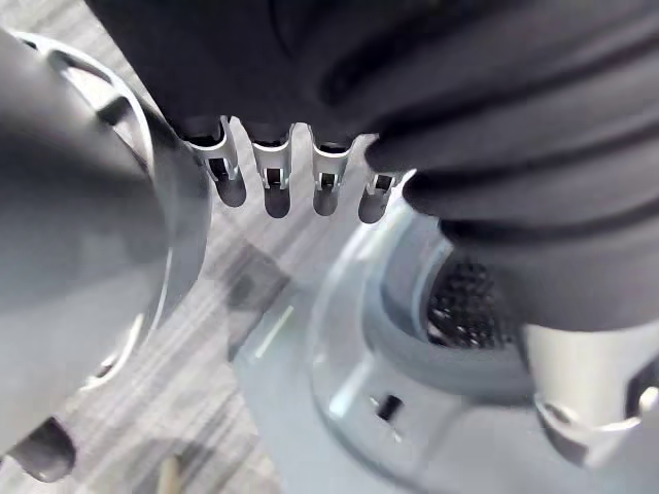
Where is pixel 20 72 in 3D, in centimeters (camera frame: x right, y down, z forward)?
(-7.5, -4.3, 7.1)

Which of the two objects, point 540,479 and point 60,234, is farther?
point 540,479

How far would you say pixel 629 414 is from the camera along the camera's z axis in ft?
0.283

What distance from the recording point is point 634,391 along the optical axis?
0.263 feet

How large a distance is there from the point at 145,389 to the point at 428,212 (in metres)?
0.563

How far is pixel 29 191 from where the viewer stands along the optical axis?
63 mm

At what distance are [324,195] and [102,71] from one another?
105 millimetres

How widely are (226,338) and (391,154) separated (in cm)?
51.1

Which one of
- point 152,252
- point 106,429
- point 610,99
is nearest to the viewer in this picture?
point 610,99

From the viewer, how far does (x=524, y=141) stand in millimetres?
52

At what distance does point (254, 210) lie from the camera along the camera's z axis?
523 millimetres

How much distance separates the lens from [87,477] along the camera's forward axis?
470 millimetres

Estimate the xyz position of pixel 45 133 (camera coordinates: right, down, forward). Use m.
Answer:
(-0.066, -0.028, 0.070)

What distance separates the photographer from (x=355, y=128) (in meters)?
0.066

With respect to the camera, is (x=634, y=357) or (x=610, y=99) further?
(x=634, y=357)

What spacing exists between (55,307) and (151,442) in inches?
21.71

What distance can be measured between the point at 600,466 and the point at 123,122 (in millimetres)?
191

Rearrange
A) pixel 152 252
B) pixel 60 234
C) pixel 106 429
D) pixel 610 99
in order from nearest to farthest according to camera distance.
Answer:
pixel 610 99 → pixel 60 234 → pixel 152 252 → pixel 106 429

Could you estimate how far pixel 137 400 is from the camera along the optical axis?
0.481m

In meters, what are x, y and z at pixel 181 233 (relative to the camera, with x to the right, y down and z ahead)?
(-0.056, -0.009, 0.111)

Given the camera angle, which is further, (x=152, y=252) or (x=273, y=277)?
(x=273, y=277)

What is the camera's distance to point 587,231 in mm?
56

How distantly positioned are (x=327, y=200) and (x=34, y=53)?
0.127 m
